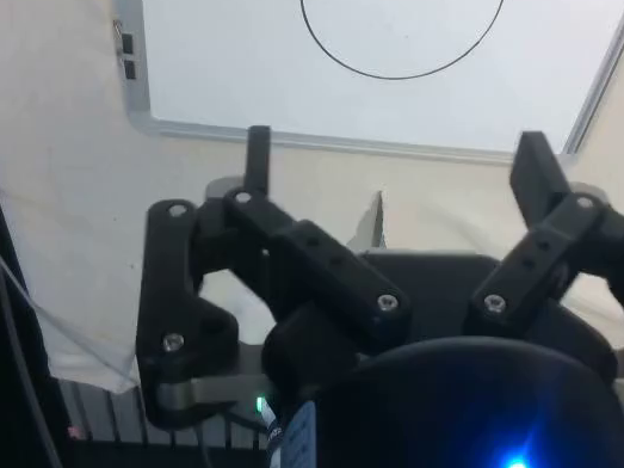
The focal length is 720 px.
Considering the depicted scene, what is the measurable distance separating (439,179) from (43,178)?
37.7cm

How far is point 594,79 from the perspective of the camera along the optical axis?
593 millimetres

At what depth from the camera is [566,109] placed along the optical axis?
613 mm

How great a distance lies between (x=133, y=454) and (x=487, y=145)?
0.700m

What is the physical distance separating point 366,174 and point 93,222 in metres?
0.284

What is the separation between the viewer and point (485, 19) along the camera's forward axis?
1.831 ft

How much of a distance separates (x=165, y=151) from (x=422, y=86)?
24.1 centimetres

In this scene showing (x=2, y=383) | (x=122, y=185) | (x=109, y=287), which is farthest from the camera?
(x=2, y=383)

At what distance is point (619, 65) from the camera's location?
1.916 ft

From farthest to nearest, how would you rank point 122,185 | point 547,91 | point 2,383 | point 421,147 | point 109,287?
point 2,383, point 109,287, point 122,185, point 421,147, point 547,91

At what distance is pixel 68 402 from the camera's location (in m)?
0.976

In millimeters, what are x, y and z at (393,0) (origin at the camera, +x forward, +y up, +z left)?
(549, 175, -61)

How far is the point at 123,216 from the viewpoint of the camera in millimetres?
732

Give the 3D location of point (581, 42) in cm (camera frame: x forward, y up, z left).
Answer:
(57.0, 14.8, -20.9)

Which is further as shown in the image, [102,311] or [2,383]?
[2,383]

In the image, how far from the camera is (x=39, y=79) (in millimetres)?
619

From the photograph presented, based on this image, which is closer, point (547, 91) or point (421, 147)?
point (547, 91)

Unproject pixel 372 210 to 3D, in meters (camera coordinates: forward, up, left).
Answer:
(0.705, 0.023, -0.059)

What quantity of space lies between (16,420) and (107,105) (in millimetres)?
641

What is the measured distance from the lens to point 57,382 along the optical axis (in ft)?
3.099

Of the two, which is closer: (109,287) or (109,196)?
(109,196)

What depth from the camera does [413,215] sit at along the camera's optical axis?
2.321 ft

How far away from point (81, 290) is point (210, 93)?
32.2 centimetres
